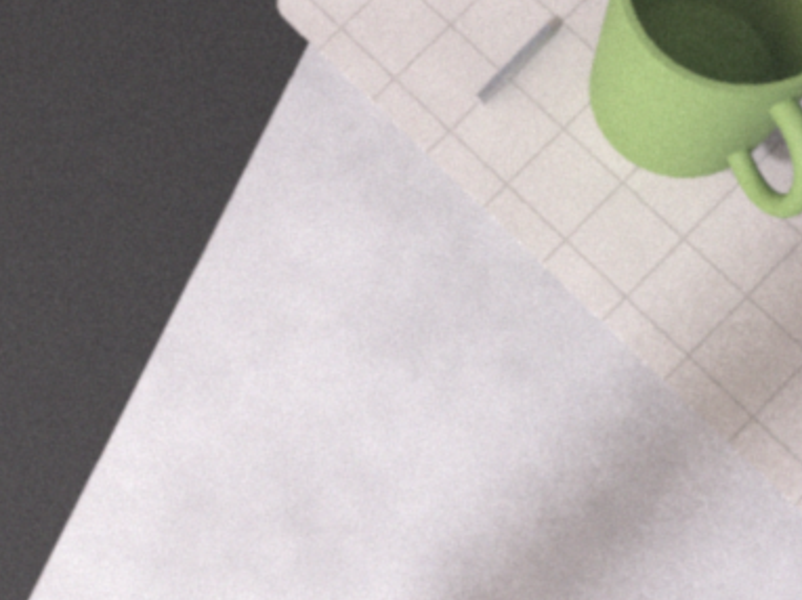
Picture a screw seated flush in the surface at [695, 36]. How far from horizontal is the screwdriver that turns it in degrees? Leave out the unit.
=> 90
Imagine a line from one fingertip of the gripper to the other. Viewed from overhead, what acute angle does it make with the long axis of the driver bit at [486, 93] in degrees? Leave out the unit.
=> 46
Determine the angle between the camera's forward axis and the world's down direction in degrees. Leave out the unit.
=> 12
